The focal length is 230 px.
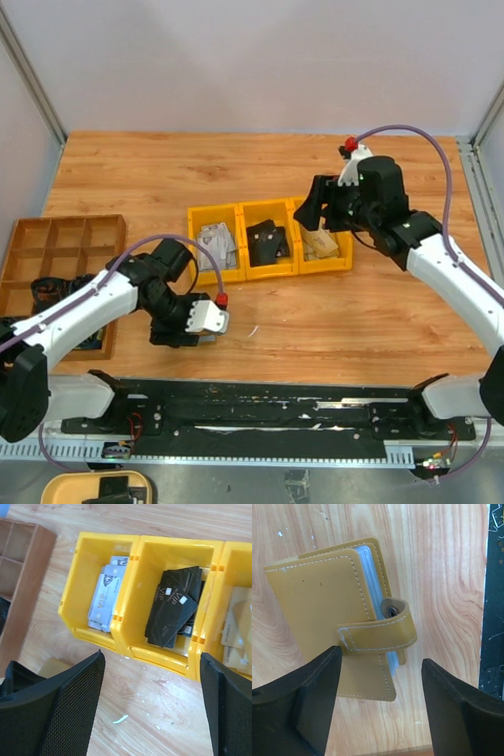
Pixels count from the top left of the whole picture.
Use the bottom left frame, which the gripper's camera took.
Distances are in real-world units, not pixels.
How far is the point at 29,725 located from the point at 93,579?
37.2 centimetres

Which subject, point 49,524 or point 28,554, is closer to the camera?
point 28,554

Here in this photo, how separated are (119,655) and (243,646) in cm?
21.2

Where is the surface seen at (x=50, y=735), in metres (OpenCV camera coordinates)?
(-0.025, 0.036, 0.081)

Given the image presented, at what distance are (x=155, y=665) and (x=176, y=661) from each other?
0.069 meters

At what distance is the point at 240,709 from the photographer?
2.73 inches

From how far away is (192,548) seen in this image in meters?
0.282

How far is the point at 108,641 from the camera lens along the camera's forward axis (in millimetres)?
375

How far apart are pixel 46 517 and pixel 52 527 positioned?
36 mm

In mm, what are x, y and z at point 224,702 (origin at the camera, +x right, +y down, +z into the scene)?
(40, 30, 87)

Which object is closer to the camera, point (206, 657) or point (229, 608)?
point (206, 657)

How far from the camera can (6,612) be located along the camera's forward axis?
1.707ft

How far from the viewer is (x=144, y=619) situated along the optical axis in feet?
1.183

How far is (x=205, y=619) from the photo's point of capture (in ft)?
0.840

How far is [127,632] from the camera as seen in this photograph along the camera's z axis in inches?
13.17

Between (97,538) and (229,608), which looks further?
(97,538)

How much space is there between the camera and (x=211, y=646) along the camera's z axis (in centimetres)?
27.2

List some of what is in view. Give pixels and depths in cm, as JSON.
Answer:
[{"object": "yellow bins", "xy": [178, 541], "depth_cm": 28.6}]
